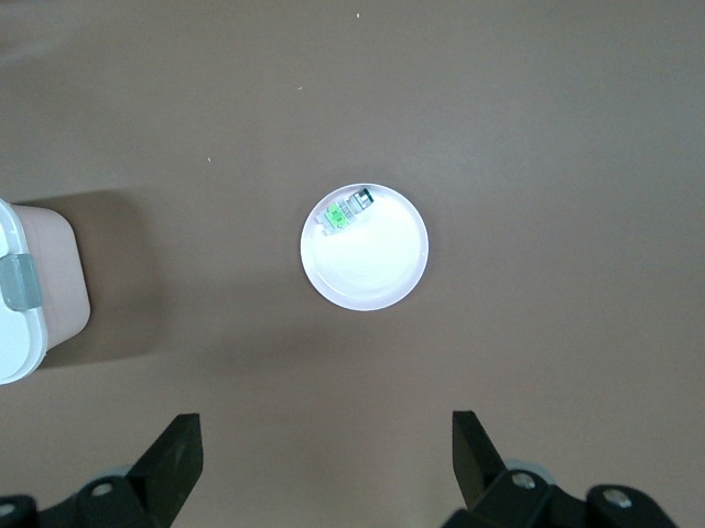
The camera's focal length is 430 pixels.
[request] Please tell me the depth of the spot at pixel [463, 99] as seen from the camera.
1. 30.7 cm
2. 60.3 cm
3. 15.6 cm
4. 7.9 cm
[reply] 2. 60.3 cm
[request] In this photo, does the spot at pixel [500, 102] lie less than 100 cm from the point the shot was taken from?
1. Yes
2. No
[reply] 1. Yes
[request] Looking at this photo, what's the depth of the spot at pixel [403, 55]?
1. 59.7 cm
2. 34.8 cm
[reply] 1. 59.7 cm
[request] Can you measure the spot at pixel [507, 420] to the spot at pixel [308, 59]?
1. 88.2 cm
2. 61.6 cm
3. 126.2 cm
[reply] 2. 61.6 cm
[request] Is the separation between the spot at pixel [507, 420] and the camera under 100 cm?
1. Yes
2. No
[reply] 1. Yes
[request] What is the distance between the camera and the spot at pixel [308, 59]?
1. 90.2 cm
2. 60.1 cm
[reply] 2. 60.1 cm
